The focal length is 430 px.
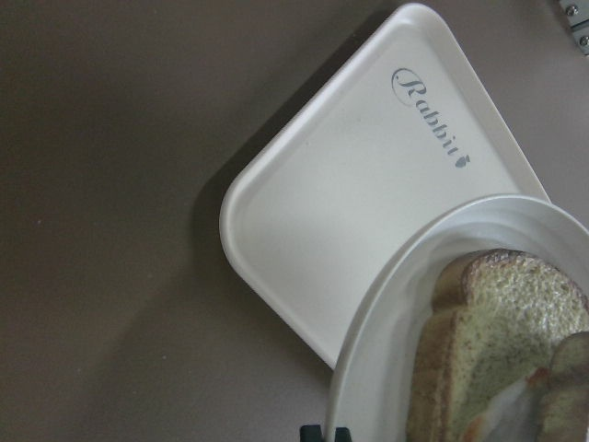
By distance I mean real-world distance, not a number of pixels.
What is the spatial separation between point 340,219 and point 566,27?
0.394 metres

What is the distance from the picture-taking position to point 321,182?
266mm

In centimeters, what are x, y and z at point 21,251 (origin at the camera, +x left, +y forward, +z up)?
(11.8, 18.4, -1.2)

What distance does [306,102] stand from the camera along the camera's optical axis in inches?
10.56

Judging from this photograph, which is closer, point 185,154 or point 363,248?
point 185,154

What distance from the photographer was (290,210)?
0.252 m

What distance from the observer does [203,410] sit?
0.216 m

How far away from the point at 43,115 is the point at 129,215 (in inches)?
2.29

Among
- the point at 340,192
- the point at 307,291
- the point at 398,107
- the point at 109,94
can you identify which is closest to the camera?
the point at 109,94

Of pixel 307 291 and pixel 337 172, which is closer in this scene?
pixel 307 291

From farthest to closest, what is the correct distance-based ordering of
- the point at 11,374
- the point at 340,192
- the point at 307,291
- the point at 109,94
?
1. the point at 340,192
2. the point at 307,291
3. the point at 109,94
4. the point at 11,374

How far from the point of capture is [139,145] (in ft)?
0.701

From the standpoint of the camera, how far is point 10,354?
17.8cm

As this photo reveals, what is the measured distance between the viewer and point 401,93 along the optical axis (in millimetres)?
313

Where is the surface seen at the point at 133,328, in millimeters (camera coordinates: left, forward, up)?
(77, 204, -50)

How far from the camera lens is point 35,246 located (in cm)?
18.7

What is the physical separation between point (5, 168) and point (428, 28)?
303 millimetres

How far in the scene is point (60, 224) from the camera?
193 mm

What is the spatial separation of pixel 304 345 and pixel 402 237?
0.105 m

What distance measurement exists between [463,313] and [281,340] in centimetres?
10.6

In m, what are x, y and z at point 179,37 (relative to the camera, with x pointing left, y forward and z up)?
(0.062, 0.231, 0.101)

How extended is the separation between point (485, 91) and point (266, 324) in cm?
26.7

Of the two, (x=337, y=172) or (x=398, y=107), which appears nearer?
(x=337, y=172)
